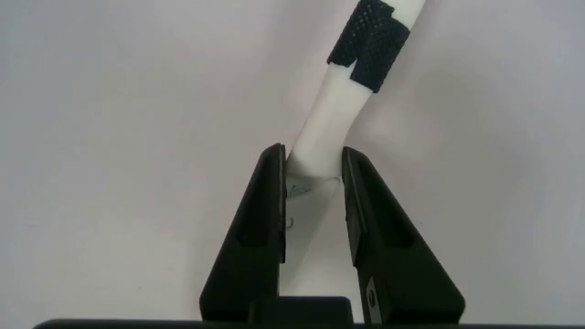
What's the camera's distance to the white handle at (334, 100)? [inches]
The camera is 4.7 in from the white handle at (334, 100).
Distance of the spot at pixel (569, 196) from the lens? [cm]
Its depth is about 19.3 cm.
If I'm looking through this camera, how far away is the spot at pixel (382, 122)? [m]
Roughly 0.185 m.
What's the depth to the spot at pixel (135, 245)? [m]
Maybe 0.176 m.
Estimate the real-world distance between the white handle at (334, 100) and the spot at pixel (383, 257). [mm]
Best guess: 64 mm.
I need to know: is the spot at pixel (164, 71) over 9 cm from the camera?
Yes.
